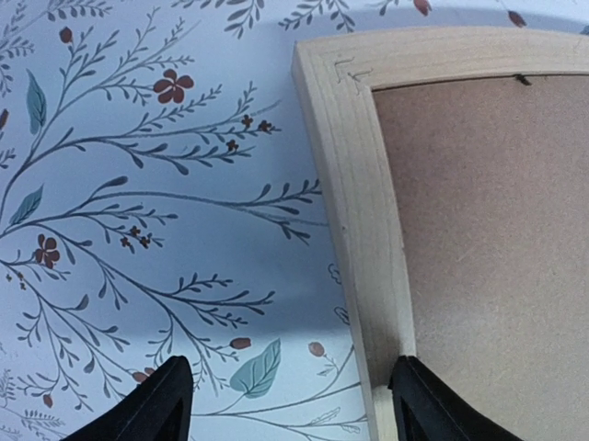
The z-distance from the camera to the surface at (368, 90) is 3.3 inches.
The camera is separated from the surface at (398, 154) by 3.6 inches.
The camera is separated from the surface at (514, 14) by 4.2 inches.
The surface at (175, 258) has a depth from the camera of 4.4 inches.
Looking through the camera, the surface at (486, 356) is about 4.1 inches away.
In this image, the depth of the surface at (214, 161) is roughly 4.3 inches.
